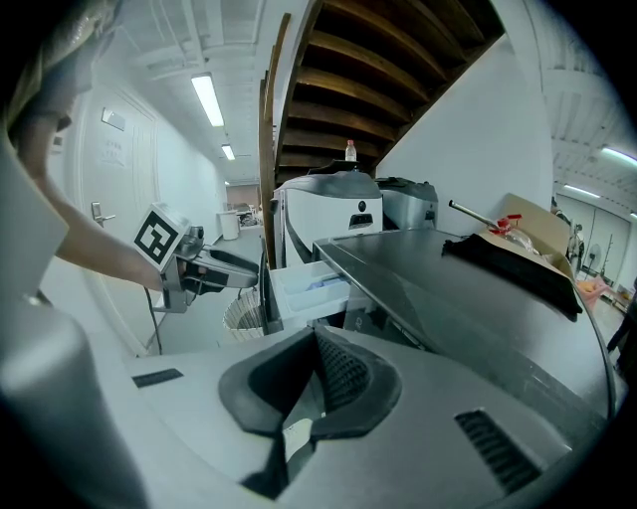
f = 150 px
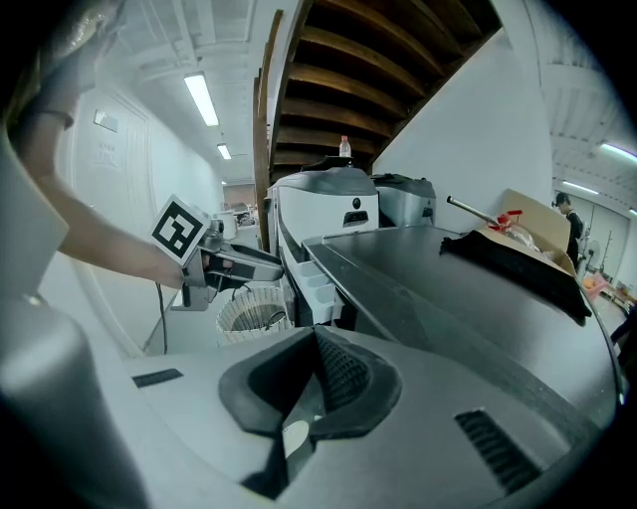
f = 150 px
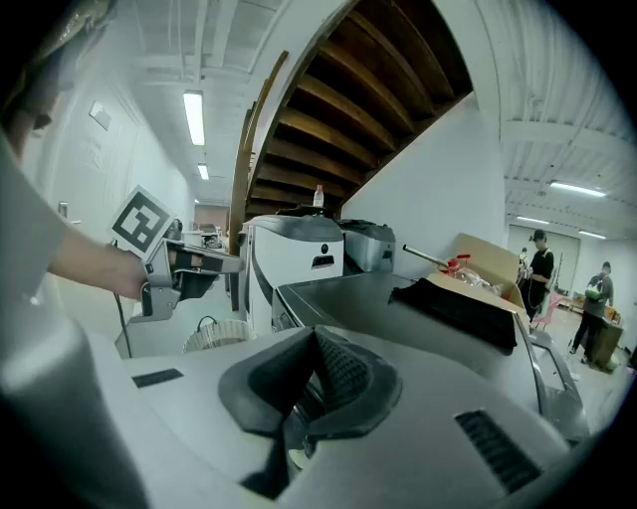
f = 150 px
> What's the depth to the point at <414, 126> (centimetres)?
106.7
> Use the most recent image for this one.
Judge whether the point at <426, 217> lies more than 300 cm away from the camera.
No.
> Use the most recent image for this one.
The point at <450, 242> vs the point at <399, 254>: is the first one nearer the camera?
Yes.
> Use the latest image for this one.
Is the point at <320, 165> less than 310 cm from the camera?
Yes.
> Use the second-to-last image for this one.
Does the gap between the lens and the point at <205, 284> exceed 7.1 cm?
Yes.
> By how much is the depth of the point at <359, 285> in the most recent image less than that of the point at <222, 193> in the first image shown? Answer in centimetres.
341.1
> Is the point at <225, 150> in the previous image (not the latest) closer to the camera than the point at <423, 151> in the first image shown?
No.
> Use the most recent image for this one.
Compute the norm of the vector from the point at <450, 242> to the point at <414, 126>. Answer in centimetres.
116.9
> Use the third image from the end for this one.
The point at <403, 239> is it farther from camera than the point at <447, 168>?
No.
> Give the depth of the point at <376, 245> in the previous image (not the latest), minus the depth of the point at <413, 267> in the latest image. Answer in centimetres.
-103.3
